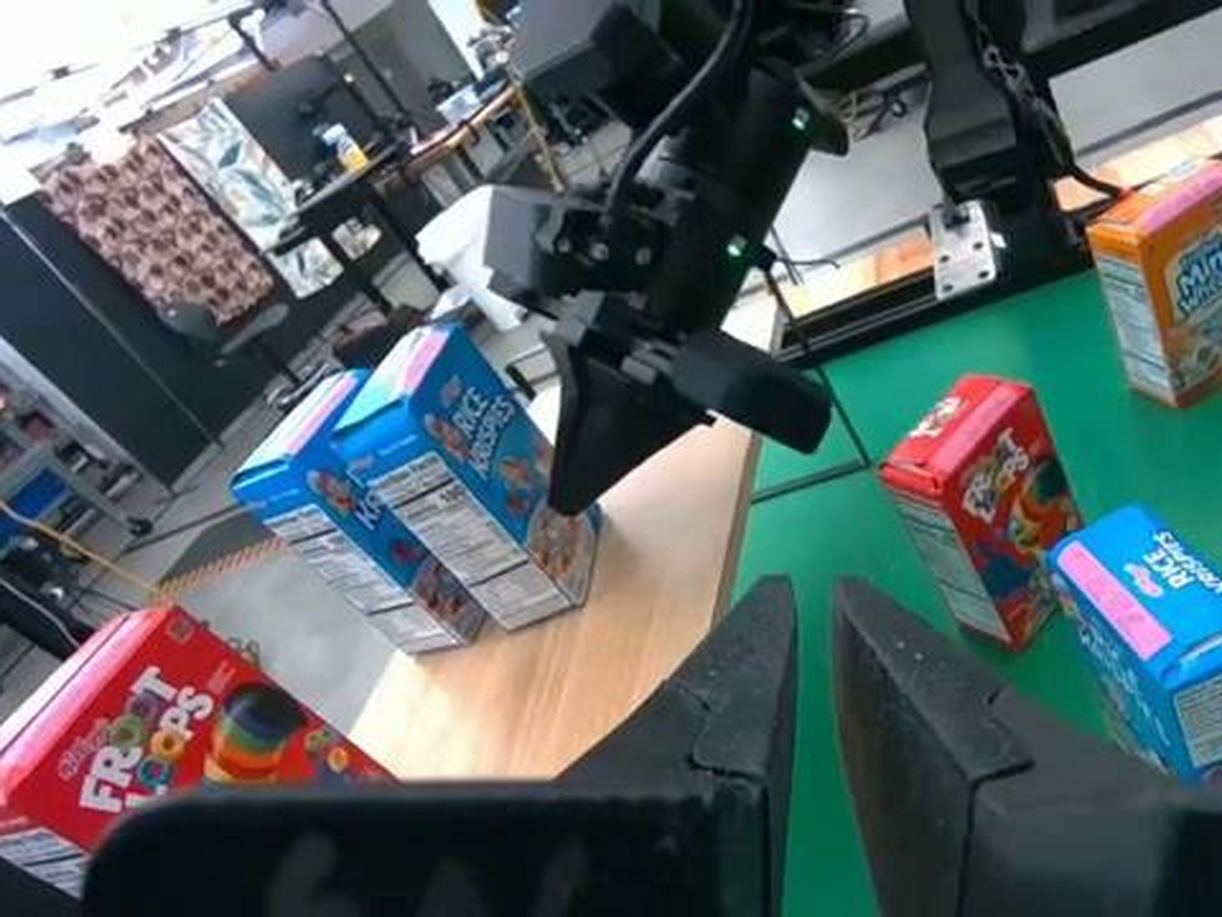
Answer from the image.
A gripper closing on the red cereal box at (971, 475) needs an opening of about 8 cm.
The picture puts the blue cereal box at (319, 510) at a depth of 35 cm.
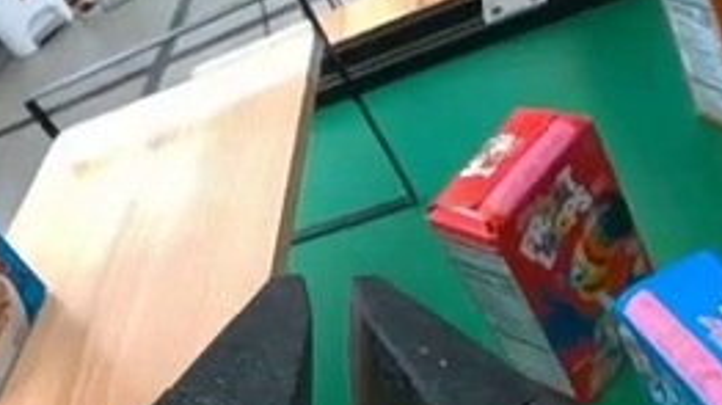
The picture puts the red cereal box at (530, 216) at a depth of 37 cm.
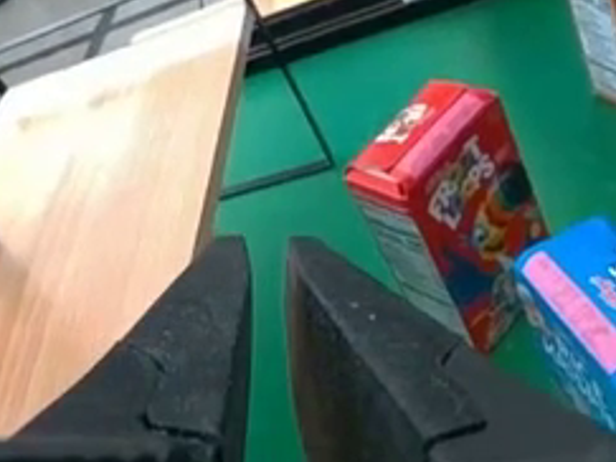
The picture puts the red cereal box at (434, 178) at a depth of 37 cm.
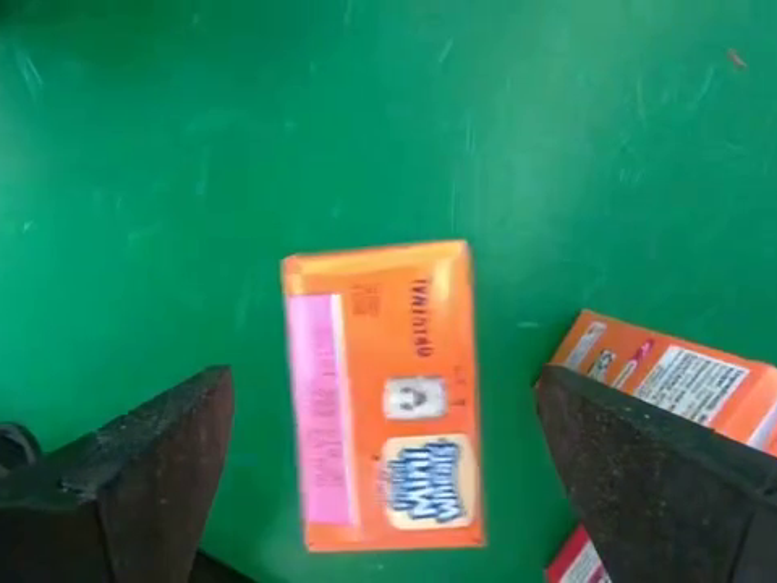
The picture puts the orange box at (376, 300) at a depth of 12 cm.
